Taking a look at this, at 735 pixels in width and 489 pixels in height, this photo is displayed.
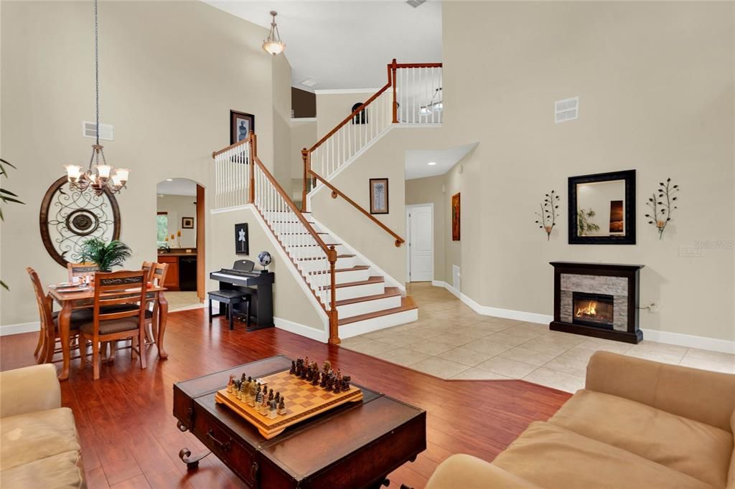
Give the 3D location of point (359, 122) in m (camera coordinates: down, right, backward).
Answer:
(-2.41, -0.15, -7.31)

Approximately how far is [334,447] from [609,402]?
1.41m

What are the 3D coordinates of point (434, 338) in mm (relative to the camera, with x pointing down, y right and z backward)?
(1214, 870, -4793)

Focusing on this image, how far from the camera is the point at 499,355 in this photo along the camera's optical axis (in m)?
4.08

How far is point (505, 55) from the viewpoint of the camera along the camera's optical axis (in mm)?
5770

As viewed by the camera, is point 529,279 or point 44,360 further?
point 529,279

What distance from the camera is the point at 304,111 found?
11305 millimetres

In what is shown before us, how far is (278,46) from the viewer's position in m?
7.54

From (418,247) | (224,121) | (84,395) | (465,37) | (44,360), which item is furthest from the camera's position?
(418,247)

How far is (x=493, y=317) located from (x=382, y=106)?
4427mm

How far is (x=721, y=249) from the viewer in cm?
420

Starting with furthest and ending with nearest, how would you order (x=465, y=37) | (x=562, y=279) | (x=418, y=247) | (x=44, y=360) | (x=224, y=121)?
(x=418, y=247) → (x=224, y=121) → (x=465, y=37) → (x=562, y=279) → (x=44, y=360)

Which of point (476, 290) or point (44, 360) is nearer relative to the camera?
point (44, 360)

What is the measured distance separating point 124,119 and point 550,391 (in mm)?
7272

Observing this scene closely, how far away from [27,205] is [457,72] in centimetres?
700

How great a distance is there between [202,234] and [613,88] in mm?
7124

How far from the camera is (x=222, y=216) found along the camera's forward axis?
685 cm

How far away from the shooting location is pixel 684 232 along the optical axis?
439 cm

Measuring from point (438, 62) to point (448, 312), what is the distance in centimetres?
690

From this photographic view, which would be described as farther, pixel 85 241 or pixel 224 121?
pixel 224 121

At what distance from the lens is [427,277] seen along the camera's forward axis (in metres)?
10.3

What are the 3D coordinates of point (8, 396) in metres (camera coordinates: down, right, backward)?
(0.74, -1.74, -1.79)

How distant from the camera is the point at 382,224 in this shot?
6691 mm
